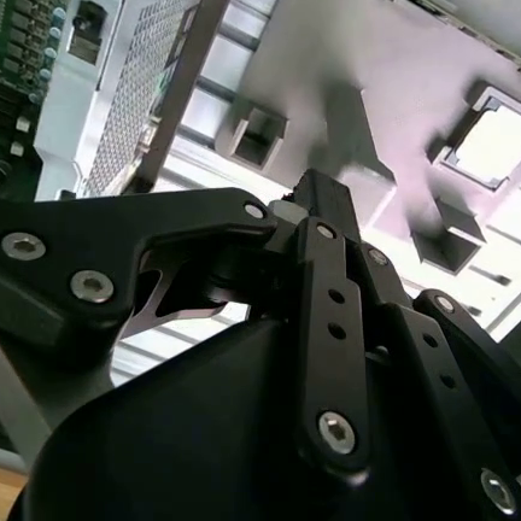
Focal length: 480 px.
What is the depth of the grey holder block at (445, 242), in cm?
37.0
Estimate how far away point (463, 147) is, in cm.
33.1
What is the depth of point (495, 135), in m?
0.324
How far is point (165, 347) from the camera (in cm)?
47.4
